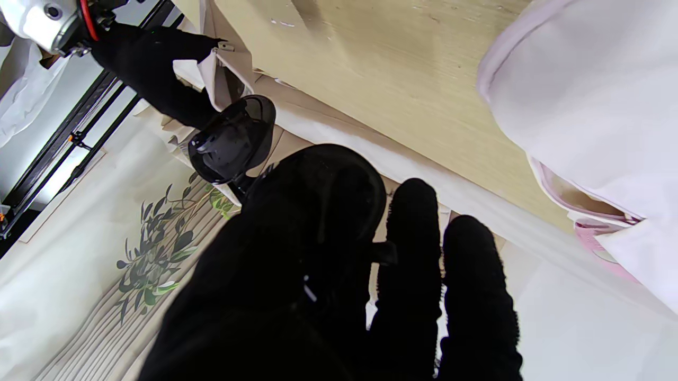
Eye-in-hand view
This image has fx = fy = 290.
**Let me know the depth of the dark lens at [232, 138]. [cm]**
21.2 centimetres

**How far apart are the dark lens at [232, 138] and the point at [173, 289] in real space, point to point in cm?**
49.2 centimetres

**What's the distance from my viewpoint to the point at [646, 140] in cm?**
17.1 centimetres

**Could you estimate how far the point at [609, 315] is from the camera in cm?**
38.0 centimetres

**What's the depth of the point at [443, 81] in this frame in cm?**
33.1 centimetres

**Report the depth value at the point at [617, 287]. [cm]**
38.8 centimetres

